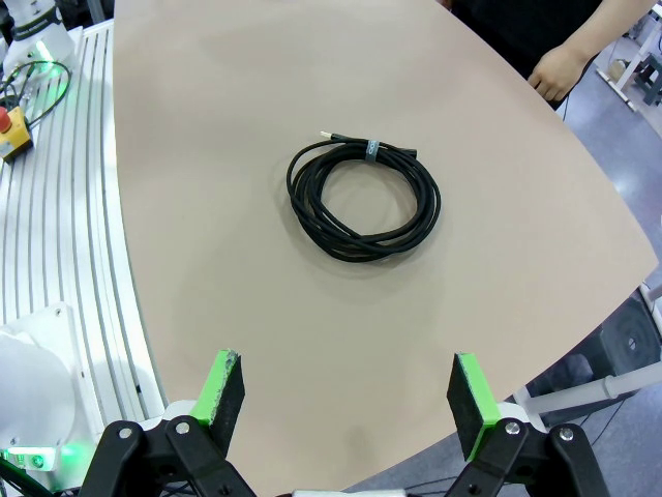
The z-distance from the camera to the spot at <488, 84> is 0.478 m.
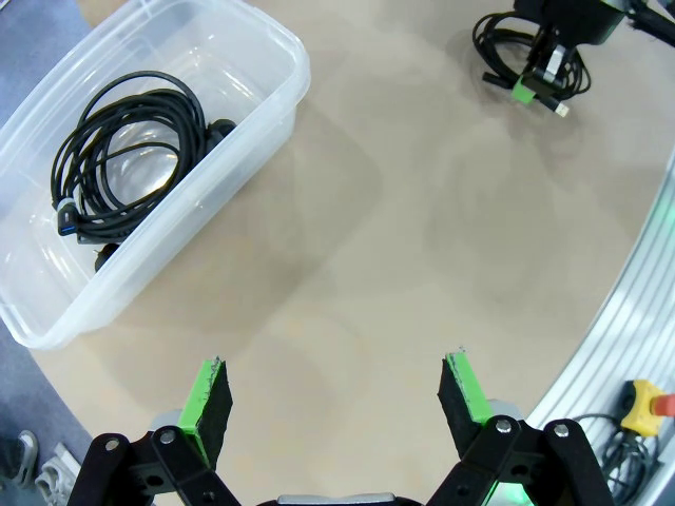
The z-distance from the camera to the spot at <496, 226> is 0.365 m.
